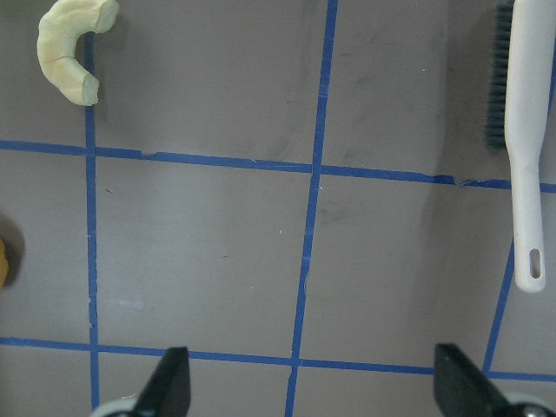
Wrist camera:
depth reading for the spot at (151, 228):
18 inches.
real distance the spot at (151, 228) to the spot at (19, 175):
6 inches.
depth to the white brush at (526, 130):
15 inches.
the pale crescent slice at (72, 48) camera range:
15 inches.
closer one (the spot at (36, 270), the spot at (506, 104)):
The spot at (506, 104).
3D distance between the pale crescent slice at (72, 48) and the white brush at (526, 130):
17 inches.
distance from the spot at (354, 115) to the spot at (493, 142):
6 inches.
